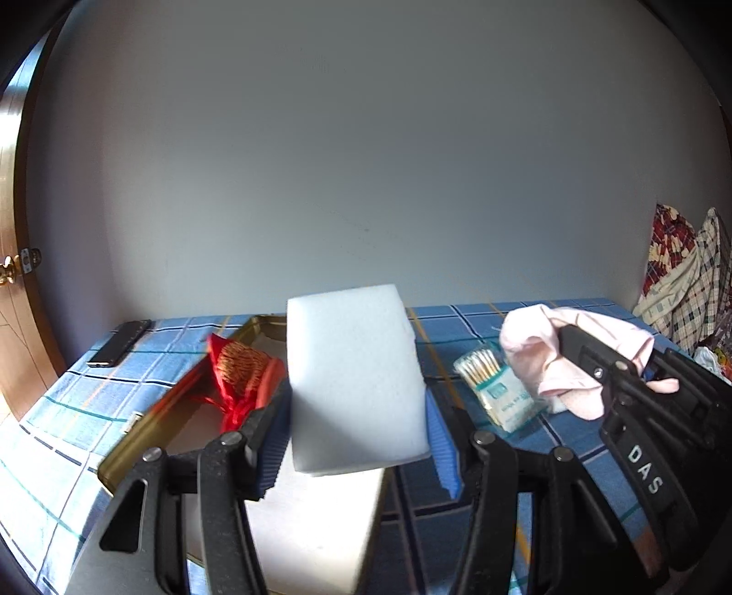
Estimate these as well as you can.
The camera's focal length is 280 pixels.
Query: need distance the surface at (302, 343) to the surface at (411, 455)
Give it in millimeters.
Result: 66
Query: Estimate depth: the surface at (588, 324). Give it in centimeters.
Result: 11.0
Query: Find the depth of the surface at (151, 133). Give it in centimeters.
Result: 31.8
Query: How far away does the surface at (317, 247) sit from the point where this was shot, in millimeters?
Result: 435
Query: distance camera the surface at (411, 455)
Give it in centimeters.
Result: 9.5
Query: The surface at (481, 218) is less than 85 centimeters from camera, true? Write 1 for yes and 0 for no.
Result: 1
